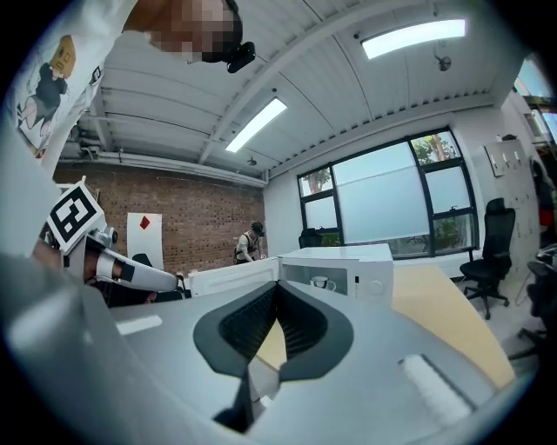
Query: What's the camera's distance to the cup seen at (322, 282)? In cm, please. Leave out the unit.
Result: 48.2
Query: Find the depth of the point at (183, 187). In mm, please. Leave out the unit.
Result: 2303
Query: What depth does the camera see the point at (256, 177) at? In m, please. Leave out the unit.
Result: 3.465
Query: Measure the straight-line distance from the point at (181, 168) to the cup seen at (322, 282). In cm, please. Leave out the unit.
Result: 294.0
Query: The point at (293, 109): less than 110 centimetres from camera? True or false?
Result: false
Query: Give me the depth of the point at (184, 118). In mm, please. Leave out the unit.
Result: 1376
